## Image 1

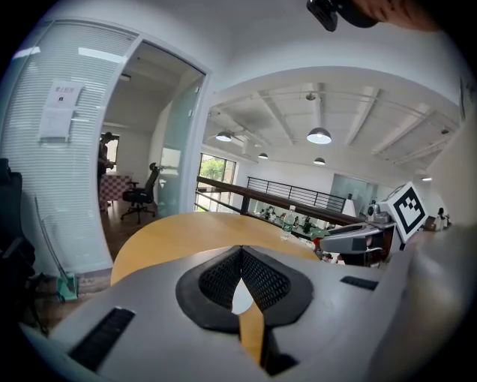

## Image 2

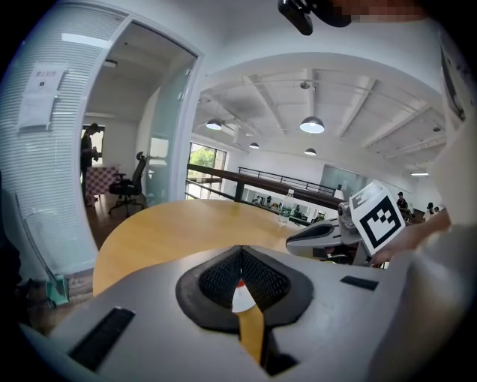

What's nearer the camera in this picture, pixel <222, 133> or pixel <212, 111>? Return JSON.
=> {"answer": "pixel <212, 111>"}
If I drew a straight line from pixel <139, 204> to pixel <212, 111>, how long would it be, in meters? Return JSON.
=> {"answer_m": 4.22}
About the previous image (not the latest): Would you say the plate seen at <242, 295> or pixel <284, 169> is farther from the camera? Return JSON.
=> {"answer": "pixel <284, 169>"}
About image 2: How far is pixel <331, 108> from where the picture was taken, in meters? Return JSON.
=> {"answer_m": 2.64}
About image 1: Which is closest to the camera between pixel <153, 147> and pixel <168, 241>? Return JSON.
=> {"answer": "pixel <168, 241>"}
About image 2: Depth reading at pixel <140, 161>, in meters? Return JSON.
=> {"answer_m": 1.58}
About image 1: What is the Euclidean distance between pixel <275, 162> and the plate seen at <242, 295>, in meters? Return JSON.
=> {"answer_m": 6.73}
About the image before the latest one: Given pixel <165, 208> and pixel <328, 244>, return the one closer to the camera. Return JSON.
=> {"answer": "pixel <328, 244>"}
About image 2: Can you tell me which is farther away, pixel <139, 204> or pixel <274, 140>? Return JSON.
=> {"answer": "pixel <274, 140>"}
